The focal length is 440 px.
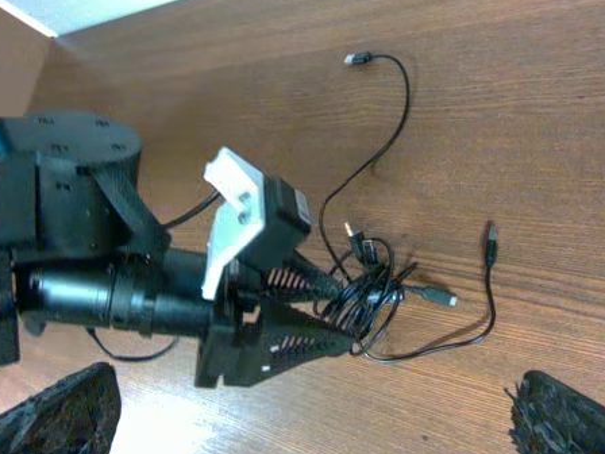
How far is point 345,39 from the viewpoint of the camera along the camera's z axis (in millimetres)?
523

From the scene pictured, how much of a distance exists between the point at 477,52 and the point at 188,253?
343 millimetres

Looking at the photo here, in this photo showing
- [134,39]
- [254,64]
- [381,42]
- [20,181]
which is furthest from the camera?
[134,39]

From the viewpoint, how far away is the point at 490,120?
398 mm

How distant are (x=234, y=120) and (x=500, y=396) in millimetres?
447

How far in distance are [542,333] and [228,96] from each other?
47.9 cm

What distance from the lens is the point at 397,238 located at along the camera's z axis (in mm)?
416

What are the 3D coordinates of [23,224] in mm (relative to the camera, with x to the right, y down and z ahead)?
(-132, -1, 212)

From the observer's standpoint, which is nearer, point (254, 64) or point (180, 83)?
point (254, 64)

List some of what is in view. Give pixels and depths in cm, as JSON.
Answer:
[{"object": "knot", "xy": [369, 296], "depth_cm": 37.7}]

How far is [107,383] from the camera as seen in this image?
0.301 feet

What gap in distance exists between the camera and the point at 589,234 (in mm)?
330

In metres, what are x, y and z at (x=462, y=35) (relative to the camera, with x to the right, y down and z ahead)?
(0.164, -0.196, 0.440)

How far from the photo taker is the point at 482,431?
0.332 metres

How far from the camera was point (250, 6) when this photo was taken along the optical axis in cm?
64.1

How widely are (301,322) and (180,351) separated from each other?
30.0 cm

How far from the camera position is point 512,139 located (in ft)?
1.256

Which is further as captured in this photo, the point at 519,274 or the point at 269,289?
the point at 519,274
